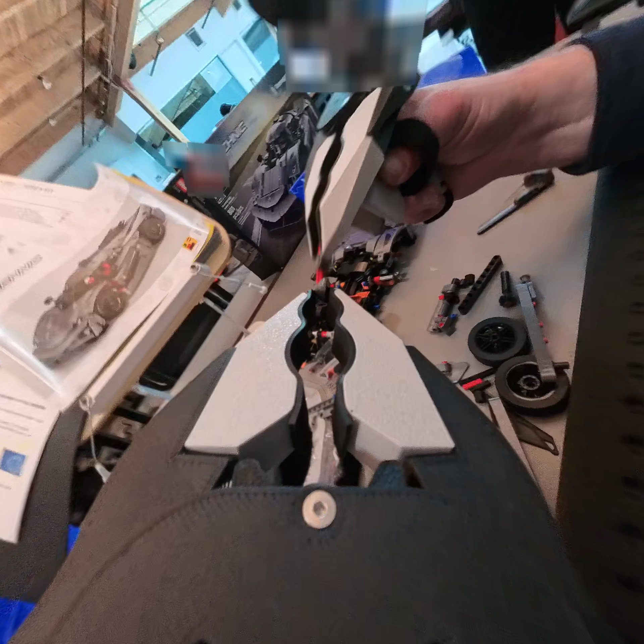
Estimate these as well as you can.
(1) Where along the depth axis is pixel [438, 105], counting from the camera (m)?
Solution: 0.169 metres.
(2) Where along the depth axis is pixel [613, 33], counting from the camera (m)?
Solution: 0.169 metres.
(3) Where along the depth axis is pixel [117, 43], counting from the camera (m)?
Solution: 4.666 metres.
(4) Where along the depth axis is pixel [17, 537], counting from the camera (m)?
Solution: 0.297 metres.
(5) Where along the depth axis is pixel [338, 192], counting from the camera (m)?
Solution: 0.146 metres.
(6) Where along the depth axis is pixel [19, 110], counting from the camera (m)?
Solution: 4.460 metres.
